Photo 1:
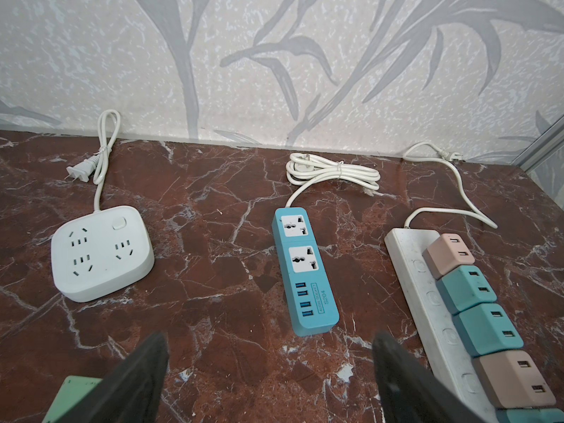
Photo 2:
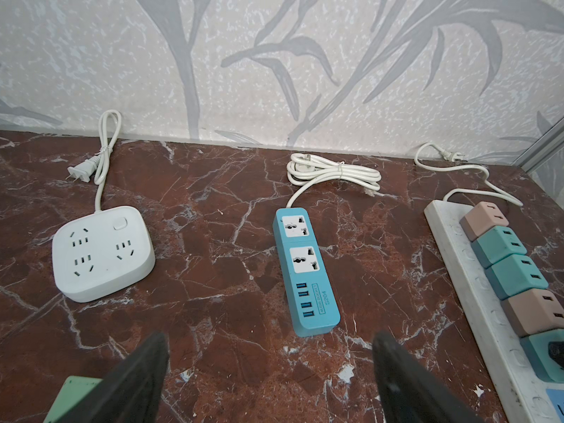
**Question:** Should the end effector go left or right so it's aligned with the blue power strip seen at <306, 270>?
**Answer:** Right.

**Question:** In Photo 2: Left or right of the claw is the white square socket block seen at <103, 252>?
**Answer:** Left.

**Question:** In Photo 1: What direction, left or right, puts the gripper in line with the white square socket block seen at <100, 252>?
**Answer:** Left.

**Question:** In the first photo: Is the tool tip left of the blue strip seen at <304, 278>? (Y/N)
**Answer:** Y.

